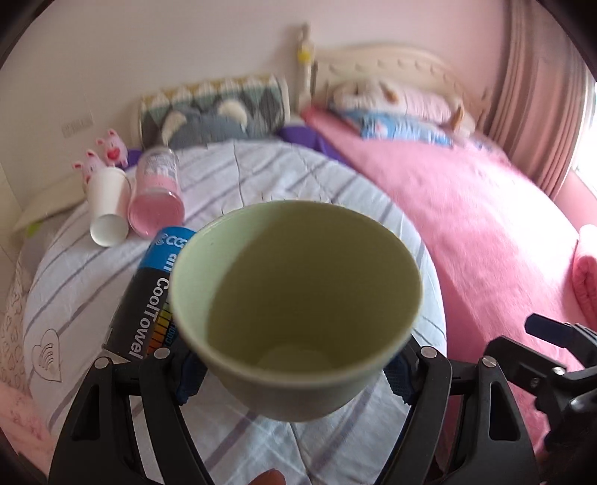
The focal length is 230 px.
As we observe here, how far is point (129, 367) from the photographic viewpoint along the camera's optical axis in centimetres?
6.5

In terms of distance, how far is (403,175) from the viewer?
2.207ft

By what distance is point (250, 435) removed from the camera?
0.375 feet

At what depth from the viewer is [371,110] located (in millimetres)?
919

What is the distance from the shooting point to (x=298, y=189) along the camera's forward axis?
1.007 feet

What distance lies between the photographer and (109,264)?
203 millimetres

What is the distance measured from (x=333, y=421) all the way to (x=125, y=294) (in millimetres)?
166

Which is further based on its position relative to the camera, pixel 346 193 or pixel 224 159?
pixel 224 159

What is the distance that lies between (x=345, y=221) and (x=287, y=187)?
0.221 meters

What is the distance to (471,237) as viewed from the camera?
0.484 meters

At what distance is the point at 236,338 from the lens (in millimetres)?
114

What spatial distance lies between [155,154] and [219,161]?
0.409ft

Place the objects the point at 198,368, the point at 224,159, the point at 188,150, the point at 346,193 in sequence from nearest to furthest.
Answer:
the point at 198,368
the point at 346,193
the point at 224,159
the point at 188,150

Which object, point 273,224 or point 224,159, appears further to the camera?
point 224,159

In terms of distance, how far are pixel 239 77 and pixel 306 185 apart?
97.3 cm

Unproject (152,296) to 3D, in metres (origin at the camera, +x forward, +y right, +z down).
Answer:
(0.122, -0.088, 0.032)

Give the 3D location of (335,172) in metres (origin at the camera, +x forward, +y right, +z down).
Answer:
(0.344, 0.066, -0.114)

